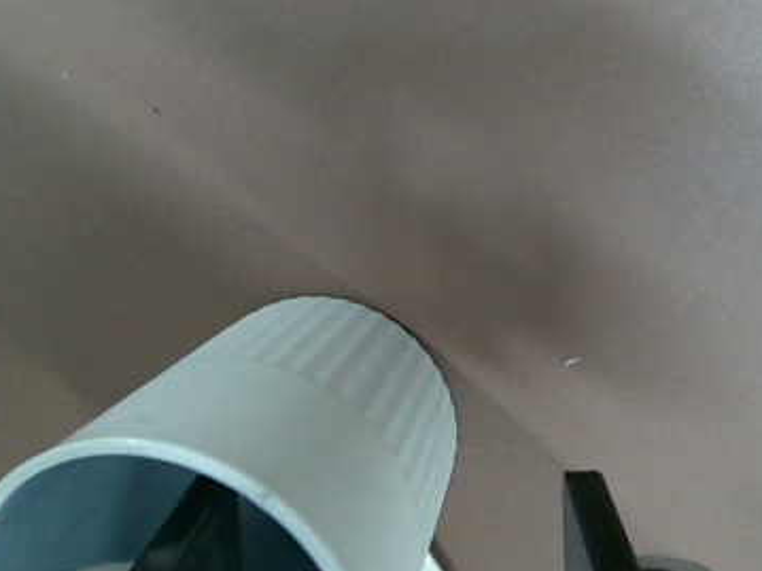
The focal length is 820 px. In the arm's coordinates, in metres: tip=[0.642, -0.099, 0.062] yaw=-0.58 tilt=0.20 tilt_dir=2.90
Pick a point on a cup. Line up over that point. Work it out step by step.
Cup: at (310, 408)
Where the gripper would land: (401, 503)
Error right in the picture ≈ -0.018 m
Error up in the picture ≈ 0.020 m
Picture right, in the arm's axes = (cos(yaw), sin(yaw)) = (cos(-0.58), sin(-0.58)) = (0.836, -0.548)
Picture up, in the arm's axes = (-sin(yaw), cos(yaw)) = (0.548, 0.836)
Move = error right × picture right + error up × picture up = -0.018 × (0.836, -0.548) + 0.020 × (0.548, 0.836) = (-0.004, 0.027) m
Target = tip + move = (0.642, -0.099) + (-0.004, 0.027) = (0.638, -0.072) m
Distance to move = √((-0.004)² + 0.027²) = 0.027 m
Lined up before the move (within 0.02 m)? 0.027 ≥ 0.02, so no
